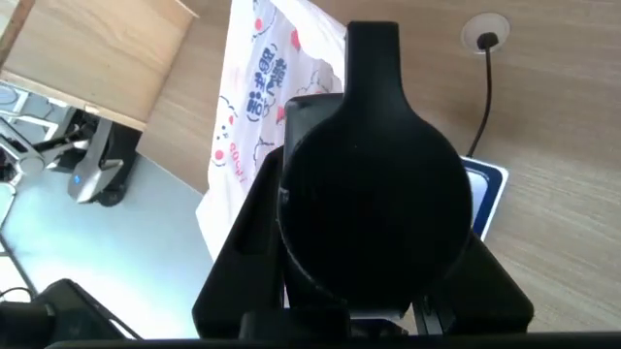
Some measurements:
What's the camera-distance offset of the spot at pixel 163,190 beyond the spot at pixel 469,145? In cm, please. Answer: About 133.8 centimeters.
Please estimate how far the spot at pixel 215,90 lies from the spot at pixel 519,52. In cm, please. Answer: About 51.5 centimeters.
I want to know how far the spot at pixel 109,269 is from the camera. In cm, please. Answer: About 176.6 centimeters.
